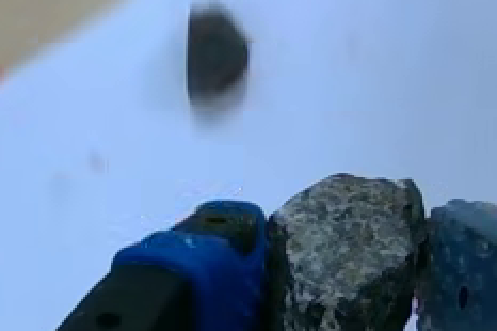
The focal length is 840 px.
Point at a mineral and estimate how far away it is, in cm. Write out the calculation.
Position in the image: (340, 272)
Endpoints: (269, 275), (413, 287)
Size in pixels = √((413 - 269)² + (287 - 275)²) = 144 px
True size ≈ 2.4 cm
Depth = focal length × true size / size in pixels = 840 × 2.4 / 144 = 14.0 cm
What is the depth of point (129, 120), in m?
0.26
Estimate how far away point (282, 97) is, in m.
0.26
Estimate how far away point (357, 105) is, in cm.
25.7
